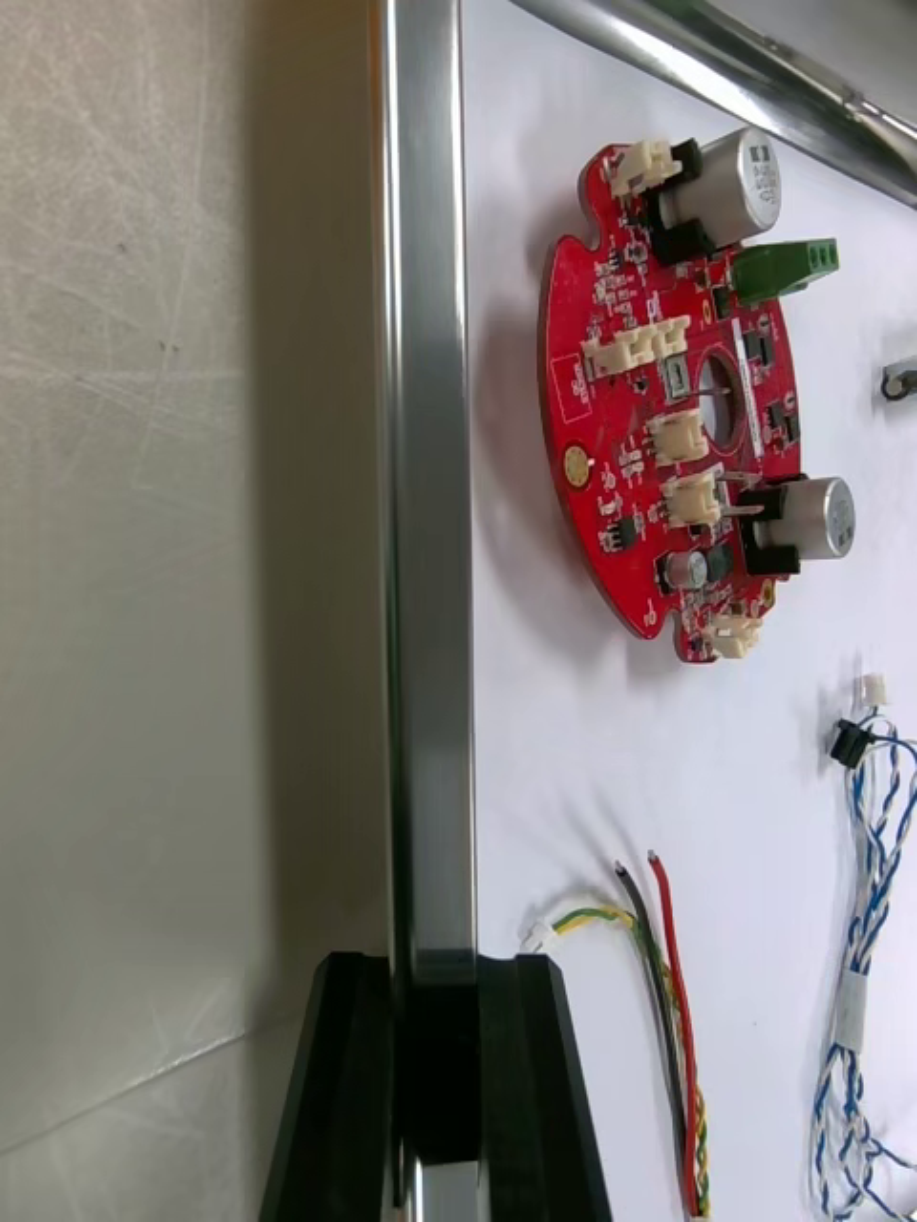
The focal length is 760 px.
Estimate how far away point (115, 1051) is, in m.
0.098
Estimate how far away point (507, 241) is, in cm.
12.9
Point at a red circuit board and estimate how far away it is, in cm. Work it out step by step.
Pixel: (661, 382)
Opposite edges: (676, 144), (711, 661)
Span in the image = √((711 − 676)² + (661 − 144)²) = 518 px
Actual span ≈ 10.0 cm
Distance = focal length × actual span / span in the image = 760 × 10.0 / 518 = 14.7 cm
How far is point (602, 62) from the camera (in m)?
0.138
